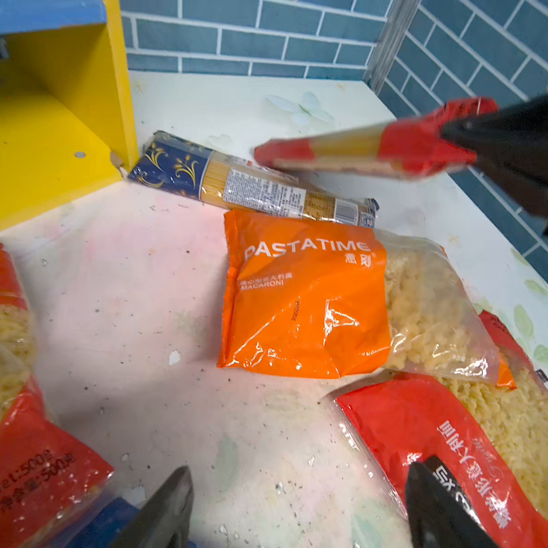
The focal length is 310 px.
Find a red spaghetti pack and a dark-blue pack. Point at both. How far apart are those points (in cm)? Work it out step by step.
Red spaghetti pack: at (369, 147), depth ~ 23.8 cm
Dark-blue pack: at (250, 185), depth ~ 34.1 cm
Difference in the image plane ~ 10.9 cm
Depth difference = 34.1 - 23.8 = 10.3 cm
Distance = sqrt(difference in the image plane**2 + depth difference**2) = sqrt(10.9**2 + 10.3**2) = 15.0 cm
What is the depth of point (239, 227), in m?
0.330
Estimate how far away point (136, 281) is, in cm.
27.9
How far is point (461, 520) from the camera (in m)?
0.068
